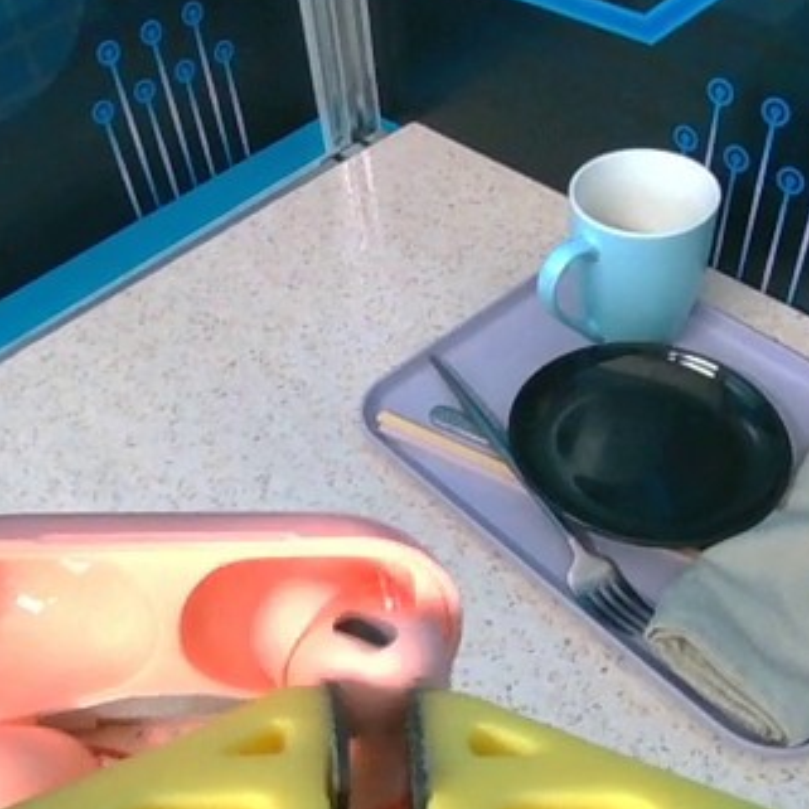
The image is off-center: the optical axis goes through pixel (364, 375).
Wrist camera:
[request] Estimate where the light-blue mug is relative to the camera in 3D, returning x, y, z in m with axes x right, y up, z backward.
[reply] (0.165, 0.102, -0.582)
